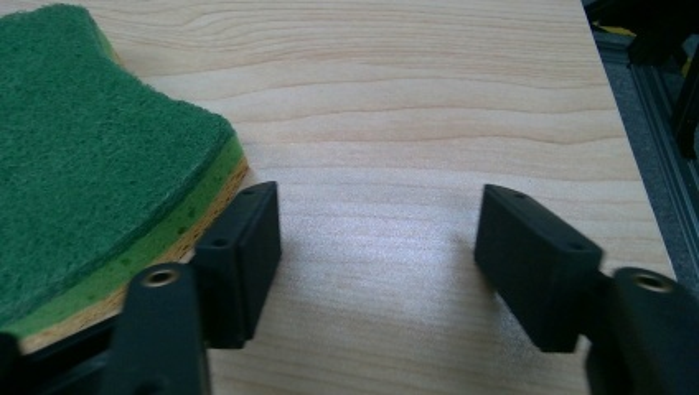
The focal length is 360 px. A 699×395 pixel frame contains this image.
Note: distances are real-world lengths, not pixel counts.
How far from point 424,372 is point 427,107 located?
9.2cm

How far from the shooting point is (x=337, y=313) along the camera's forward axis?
0.103 metres

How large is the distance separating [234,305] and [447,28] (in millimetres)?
148

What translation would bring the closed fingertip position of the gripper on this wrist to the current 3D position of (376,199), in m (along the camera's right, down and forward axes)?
(0.000, -0.006, 0.006)

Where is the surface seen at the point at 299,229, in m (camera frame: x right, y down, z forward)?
(-0.016, 0.010, 0.114)

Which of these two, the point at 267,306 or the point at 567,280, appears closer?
the point at 567,280

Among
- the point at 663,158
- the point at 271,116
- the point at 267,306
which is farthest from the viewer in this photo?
the point at 663,158

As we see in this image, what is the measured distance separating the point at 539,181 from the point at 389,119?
57 mm

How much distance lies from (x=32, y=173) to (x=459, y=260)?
0.382 ft

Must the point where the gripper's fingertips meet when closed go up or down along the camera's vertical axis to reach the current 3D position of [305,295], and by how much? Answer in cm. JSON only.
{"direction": "down", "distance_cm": 2.2}

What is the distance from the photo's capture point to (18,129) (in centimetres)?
9.4

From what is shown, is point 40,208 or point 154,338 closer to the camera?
point 154,338

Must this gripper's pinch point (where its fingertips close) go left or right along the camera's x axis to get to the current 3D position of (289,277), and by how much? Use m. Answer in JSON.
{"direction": "left", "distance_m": 0.027}

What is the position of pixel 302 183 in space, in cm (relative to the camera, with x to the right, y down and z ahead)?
(-1.6, -0.5, 12.1)

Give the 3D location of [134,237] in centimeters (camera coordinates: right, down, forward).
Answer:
(-5.0, 0.9, 8.3)

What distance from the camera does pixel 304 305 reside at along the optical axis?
4.08 inches

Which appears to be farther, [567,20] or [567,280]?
[567,20]

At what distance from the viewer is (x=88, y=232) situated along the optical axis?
8.1cm

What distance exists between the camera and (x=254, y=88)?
14.1cm

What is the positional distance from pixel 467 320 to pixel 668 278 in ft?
0.163

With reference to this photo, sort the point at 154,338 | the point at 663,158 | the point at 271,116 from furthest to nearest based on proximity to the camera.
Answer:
the point at 663,158 > the point at 271,116 > the point at 154,338

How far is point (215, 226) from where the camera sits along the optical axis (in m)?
0.071

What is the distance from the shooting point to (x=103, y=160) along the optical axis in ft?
0.295

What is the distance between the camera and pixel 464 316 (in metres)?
0.102

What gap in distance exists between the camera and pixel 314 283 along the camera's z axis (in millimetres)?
106

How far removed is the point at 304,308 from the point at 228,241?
45 millimetres

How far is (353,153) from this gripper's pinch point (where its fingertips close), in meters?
0.027
